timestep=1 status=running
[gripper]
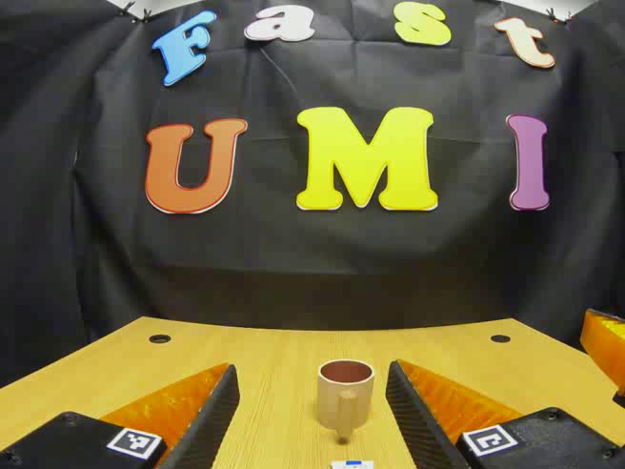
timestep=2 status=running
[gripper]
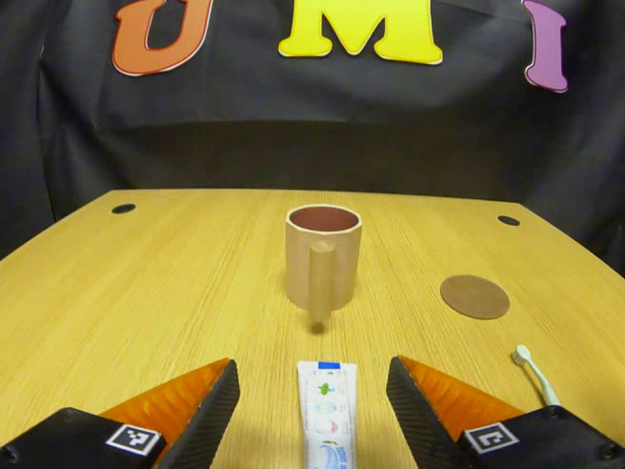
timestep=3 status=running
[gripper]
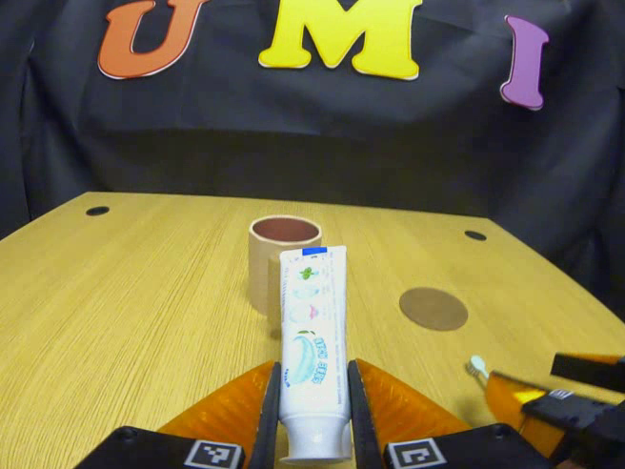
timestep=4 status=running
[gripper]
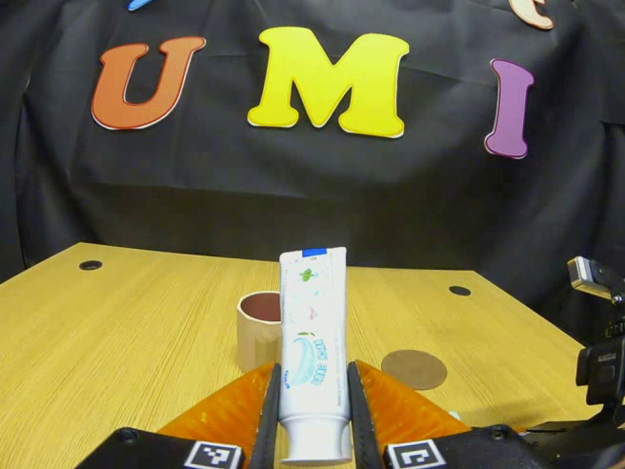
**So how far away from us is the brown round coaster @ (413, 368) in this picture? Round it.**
The brown round coaster @ (413, 368) is at a depth of 34cm.

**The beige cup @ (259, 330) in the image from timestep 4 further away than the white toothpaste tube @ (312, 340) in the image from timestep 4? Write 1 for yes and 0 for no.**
1

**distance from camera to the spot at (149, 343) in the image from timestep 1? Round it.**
The scene depth at the spot at (149, 343) in the image from timestep 1 is 54cm.

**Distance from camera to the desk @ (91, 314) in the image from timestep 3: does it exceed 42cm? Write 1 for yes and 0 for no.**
0

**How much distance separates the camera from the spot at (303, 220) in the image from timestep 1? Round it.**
By my estimate, the spot at (303, 220) in the image from timestep 1 is 70cm from the camera.

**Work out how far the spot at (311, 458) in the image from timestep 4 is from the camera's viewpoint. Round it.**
In camera coordinates, the spot at (311, 458) in the image from timestep 4 has a depth of 9cm.

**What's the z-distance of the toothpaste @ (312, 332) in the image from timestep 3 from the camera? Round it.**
The toothpaste @ (312, 332) in the image from timestep 3 lies at roughly 14cm from the camera.

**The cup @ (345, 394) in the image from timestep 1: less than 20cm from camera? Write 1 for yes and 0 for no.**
0

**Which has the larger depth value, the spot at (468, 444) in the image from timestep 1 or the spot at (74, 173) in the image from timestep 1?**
As for the spot at (468, 444) in the image from timestep 1 and the spot at (74, 173) in the image from timestep 1, the farther away is the spot at (74, 173) in the image from timestep 1.

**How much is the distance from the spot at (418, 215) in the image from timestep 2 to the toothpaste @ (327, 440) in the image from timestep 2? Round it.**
Measured point to point, the spot at (418, 215) in the image from timestep 2 and the toothpaste @ (327, 440) in the image from timestep 2 are 48cm apart.

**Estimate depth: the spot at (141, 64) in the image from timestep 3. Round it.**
The spot at (141, 64) in the image from timestep 3 is at a depth of 50cm.

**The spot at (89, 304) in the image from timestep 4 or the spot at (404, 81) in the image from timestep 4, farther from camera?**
Seen from the camera, of the spot at (89, 304) in the image from timestep 4 and the spot at (404, 81) in the image from timestep 4 the further one is the spot at (404, 81) in the image from timestep 4.

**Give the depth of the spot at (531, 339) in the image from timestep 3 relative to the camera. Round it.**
Relative to the camera, the spot at (531, 339) in the image from timestep 3 sits at a depth of 28cm.

